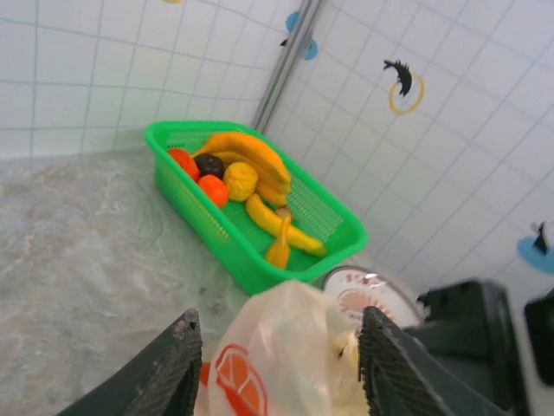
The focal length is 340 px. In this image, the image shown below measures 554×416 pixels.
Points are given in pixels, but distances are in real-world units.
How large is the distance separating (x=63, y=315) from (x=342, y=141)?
2.102 feet

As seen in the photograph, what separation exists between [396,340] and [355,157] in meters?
0.745

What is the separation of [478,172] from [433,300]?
50.5 cm

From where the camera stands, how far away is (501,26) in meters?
0.576

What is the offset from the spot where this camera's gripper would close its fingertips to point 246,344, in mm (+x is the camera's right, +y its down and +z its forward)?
(-18, 42, 92)

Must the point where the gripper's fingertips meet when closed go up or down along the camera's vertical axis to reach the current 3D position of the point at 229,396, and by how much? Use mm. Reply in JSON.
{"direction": "down", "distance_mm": 73}

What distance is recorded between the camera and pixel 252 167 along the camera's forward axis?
64.7cm

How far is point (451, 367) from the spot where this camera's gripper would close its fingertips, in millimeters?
135

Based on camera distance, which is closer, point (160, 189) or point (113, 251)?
point (113, 251)

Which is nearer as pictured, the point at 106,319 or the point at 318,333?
the point at 318,333

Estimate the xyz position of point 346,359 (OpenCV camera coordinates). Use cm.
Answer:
(3.6, 7.5, 17.0)

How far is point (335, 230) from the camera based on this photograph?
24.45 inches

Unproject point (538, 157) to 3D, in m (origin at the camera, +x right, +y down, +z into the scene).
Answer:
(0.456, -0.091, 0.582)

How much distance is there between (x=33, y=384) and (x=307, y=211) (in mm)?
471

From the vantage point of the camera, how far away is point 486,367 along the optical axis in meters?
0.181

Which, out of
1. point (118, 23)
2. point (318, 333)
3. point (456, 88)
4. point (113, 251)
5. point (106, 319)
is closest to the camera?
point (318, 333)

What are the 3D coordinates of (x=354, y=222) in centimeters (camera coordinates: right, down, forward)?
(13.9, 2.2, 60.1)

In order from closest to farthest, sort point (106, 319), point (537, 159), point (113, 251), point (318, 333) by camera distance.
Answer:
point (318, 333) < point (106, 319) < point (113, 251) < point (537, 159)

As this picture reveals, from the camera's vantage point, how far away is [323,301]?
0.183m

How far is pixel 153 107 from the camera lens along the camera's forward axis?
66.1cm

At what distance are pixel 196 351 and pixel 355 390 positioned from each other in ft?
0.359

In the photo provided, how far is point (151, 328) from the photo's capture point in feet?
1.304

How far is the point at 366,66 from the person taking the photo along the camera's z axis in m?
0.728

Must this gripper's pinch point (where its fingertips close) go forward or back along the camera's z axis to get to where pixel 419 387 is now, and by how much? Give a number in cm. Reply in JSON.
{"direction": "back", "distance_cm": 3.8}

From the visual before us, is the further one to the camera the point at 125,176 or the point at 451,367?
the point at 125,176

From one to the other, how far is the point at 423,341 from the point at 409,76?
24.83 inches

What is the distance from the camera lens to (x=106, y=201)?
52.5 cm
